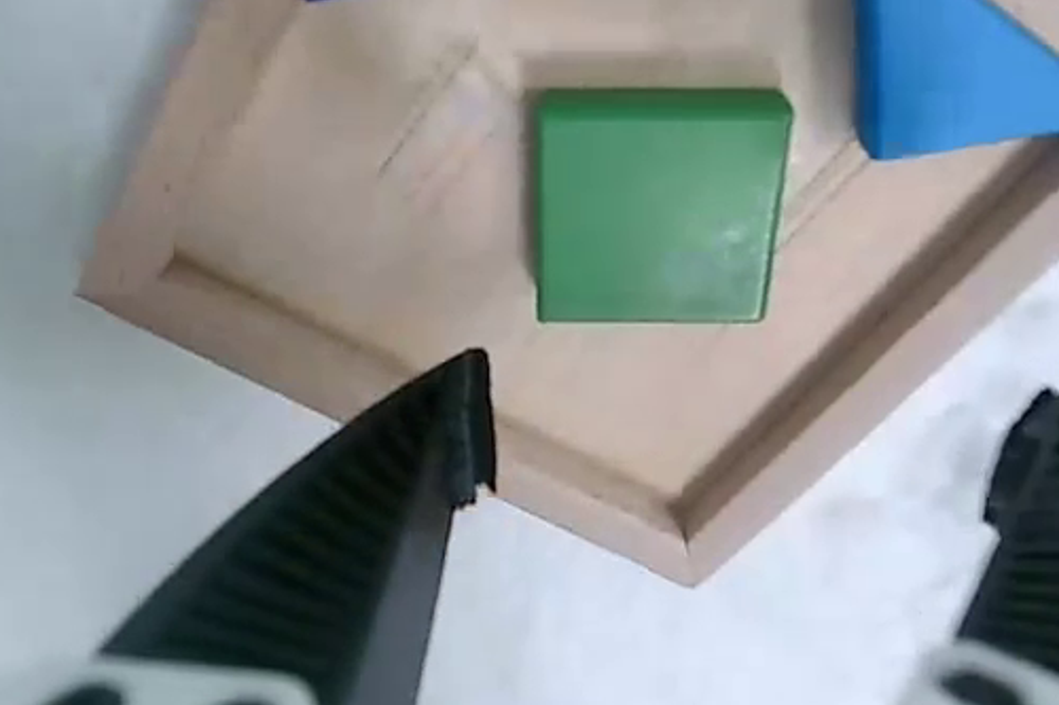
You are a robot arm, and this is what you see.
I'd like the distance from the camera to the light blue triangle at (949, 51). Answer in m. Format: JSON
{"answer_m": 0.13}
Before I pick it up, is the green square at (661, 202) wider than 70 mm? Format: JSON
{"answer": false}
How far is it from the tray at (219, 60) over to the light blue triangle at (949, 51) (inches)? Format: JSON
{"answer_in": 4}
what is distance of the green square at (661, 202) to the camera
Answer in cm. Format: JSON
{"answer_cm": 14}
